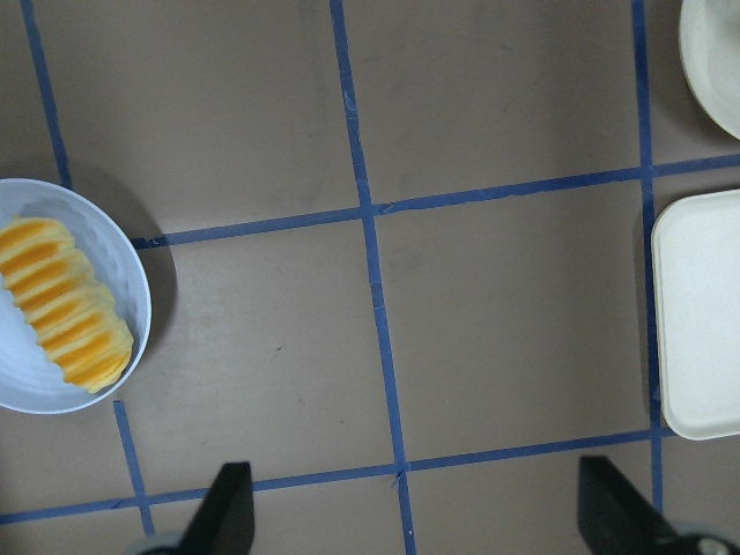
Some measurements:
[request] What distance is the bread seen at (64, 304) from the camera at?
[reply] roughly 42.4 centimeters
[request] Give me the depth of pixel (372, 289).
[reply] roughly 47.0 centimeters
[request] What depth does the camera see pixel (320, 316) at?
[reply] roughly 47.4 centimeters
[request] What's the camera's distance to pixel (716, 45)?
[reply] roughly 43.1 centimeters
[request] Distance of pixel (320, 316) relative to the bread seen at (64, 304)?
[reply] roughly 20.6 centimeters
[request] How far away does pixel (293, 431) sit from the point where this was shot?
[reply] roughly 49.4 centimeters
